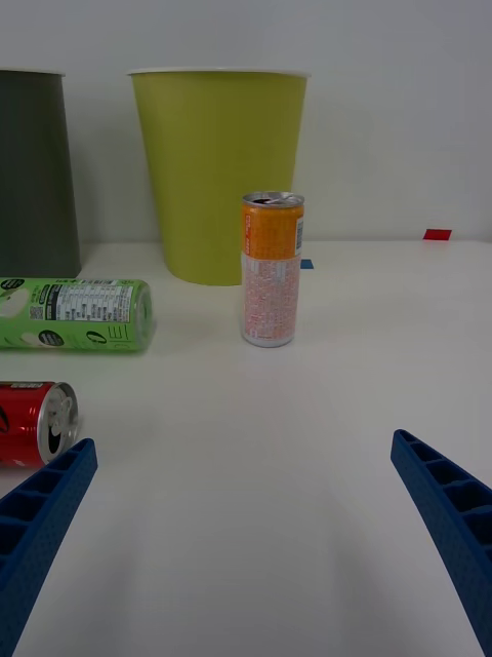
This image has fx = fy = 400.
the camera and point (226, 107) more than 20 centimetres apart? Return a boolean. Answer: true
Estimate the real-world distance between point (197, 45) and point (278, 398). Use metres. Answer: around 0.478 metres
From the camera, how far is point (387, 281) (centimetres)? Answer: around 52.3 centimetres
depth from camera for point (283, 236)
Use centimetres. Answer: around 32.5 centimetres
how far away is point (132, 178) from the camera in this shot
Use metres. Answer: around 0.604 metres
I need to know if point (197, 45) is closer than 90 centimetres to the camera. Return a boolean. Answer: true
